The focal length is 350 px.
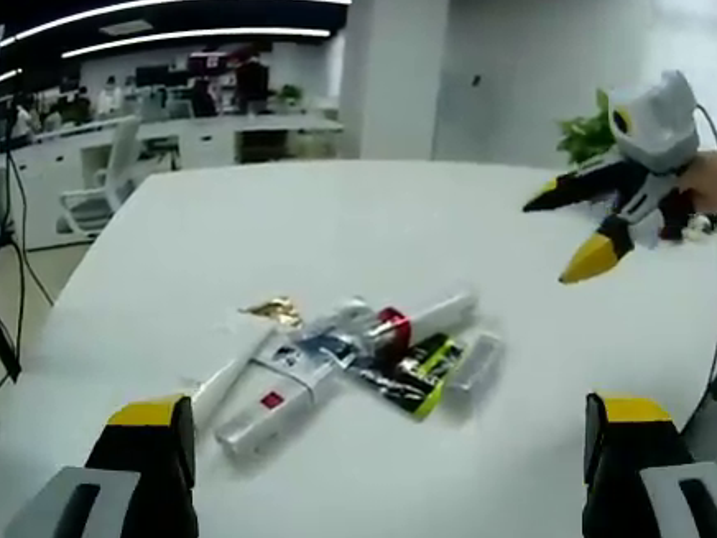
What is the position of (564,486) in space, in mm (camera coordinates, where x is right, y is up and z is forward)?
(155, -172, 196)

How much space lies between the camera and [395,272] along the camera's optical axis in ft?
1.602

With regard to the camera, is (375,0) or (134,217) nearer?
(134,217)

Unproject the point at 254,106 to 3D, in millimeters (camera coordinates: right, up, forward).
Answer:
(-1153, 1735, 3348)

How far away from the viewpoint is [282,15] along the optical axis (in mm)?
4558

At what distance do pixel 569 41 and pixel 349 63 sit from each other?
6.219 ft

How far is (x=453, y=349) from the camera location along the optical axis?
34.4cm

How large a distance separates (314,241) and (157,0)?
4.781m

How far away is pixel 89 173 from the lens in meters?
1.756

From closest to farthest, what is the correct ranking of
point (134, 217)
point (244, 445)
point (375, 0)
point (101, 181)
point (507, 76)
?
point (244, 445)
point (134, 217)
point (101, 181)
point (375, 0)
point (507, 76)

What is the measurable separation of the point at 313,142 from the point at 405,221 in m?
3.181

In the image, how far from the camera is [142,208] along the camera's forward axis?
672 millimetres

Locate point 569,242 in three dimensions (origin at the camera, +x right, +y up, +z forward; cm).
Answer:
(44.0, 5.1, 63.0)

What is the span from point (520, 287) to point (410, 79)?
8.696ft

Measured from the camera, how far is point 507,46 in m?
2.431

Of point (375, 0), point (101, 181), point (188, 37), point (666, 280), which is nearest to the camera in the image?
point (666, 280)

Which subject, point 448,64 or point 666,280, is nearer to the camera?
point 666,280

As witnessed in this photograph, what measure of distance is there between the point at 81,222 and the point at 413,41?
2.726 metres

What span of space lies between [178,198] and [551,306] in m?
0.790

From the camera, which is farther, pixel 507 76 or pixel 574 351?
pixel 507 76

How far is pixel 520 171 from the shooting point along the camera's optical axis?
4.160ft

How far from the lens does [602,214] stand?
2.764 ft

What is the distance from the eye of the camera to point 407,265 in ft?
1.658
